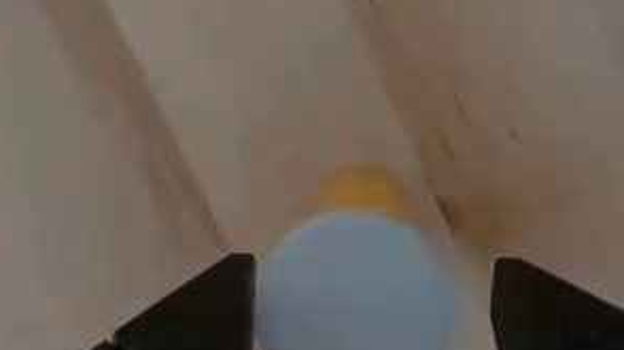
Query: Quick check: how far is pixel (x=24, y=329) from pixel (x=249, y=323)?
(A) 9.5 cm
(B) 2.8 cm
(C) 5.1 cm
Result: (A)
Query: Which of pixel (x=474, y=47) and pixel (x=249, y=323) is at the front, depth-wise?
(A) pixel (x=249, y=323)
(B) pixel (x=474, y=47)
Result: (A)
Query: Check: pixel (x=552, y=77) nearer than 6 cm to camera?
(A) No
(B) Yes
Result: (A)
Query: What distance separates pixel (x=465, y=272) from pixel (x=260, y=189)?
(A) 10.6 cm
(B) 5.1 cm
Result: (B)
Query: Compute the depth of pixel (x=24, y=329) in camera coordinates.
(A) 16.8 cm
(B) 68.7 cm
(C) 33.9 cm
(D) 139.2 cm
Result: (A)
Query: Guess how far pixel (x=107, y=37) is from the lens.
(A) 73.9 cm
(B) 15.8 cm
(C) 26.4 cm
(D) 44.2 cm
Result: (B)
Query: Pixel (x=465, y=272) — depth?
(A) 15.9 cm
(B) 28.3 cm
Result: (A)
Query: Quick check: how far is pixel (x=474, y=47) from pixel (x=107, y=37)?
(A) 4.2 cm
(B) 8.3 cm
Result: (B)
